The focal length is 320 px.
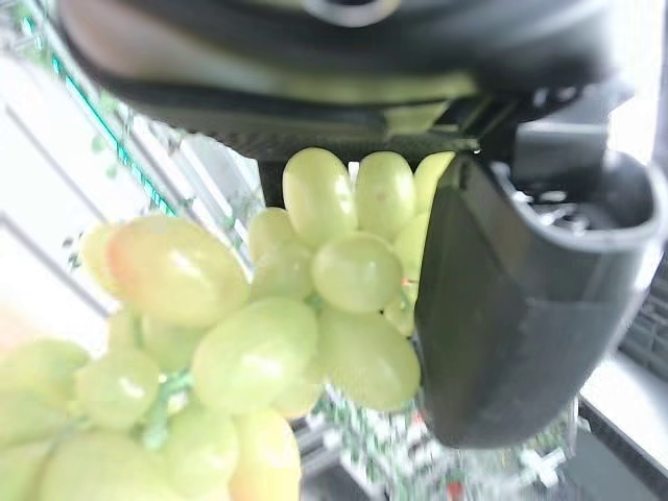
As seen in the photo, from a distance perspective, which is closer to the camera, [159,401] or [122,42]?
[122,42]

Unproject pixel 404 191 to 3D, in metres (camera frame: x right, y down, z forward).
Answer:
(0.017, -0.022, 0.102)

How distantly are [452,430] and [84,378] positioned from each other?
0.105 m

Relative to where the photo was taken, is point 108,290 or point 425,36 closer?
point 425,36

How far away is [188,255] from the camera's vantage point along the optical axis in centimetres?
7.9

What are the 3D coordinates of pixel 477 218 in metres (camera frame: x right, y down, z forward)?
(0.024, -0.008, 0.062)

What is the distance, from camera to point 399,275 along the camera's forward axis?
8.5cm

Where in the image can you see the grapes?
(314, 304)

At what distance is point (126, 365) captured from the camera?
86 mm

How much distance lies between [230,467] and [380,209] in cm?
8.5

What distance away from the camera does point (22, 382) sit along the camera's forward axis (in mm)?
86

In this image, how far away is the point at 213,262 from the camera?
0.082 m

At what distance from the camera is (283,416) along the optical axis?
0.306 ft

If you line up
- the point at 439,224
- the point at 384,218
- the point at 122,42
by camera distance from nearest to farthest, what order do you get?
the point at 122,42
the point at 439,224
the point at 384,218

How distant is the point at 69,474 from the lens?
63 millimetres

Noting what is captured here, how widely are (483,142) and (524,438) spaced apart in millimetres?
73

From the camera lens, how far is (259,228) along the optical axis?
0.405ft

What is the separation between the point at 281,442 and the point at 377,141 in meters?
0.090
